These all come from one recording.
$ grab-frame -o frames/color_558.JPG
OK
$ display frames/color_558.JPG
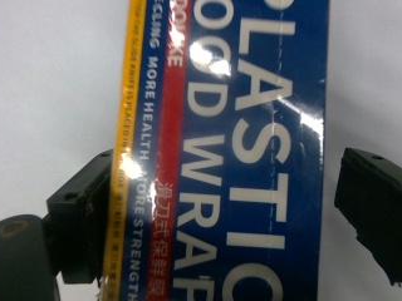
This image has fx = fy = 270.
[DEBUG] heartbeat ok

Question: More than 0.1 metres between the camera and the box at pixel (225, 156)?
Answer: nope

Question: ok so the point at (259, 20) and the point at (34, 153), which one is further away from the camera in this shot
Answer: the point at (34, 153)

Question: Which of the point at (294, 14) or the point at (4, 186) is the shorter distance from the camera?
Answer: the point at (294, 14)

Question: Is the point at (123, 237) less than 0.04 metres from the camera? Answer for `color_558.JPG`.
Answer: nope

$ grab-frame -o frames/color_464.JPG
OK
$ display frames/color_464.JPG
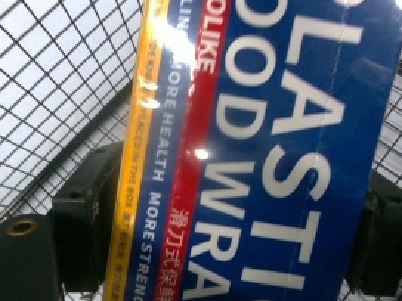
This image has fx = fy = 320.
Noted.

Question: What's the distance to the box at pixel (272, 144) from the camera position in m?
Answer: 0.060 metres

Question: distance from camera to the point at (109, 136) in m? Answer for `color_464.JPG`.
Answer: 0.208 metres

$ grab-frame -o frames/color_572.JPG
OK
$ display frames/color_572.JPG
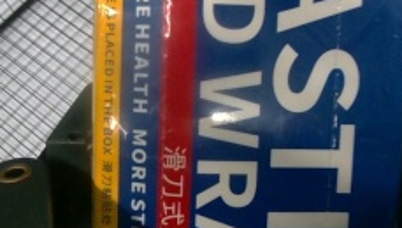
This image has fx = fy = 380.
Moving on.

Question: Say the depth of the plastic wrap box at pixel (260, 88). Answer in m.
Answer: 0.055 metres

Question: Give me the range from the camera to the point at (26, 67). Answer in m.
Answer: 0.348 metres

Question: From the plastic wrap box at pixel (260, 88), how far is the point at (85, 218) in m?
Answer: 0.037 metres

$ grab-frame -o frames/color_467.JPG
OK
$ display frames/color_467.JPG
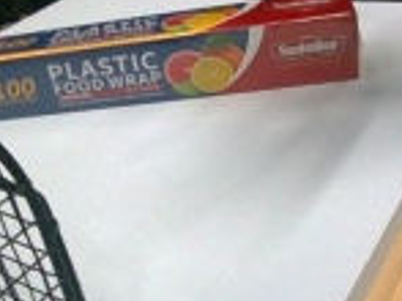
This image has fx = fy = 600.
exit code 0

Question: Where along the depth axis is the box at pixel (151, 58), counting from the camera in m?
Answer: 0.439 metres

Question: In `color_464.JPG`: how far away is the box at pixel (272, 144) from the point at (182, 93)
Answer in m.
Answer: 0.019 metres

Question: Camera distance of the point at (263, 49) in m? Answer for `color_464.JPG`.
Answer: 0.058 metres

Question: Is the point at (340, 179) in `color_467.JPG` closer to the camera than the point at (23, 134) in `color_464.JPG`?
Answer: nope

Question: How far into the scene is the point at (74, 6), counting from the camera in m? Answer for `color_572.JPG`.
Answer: 0.371 metres

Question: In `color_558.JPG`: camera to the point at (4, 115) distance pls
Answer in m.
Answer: 0.128 metres

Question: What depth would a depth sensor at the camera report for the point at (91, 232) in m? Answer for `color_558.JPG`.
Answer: 0.064 metres

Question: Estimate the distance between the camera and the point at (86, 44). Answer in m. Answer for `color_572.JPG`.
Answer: 0.359 metres

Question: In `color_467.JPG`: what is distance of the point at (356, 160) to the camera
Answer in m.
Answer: 0.353 metres

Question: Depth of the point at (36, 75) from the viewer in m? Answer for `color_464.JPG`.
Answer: 0.162 metres

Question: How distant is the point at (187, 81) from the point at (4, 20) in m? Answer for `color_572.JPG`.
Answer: 0.372 metres

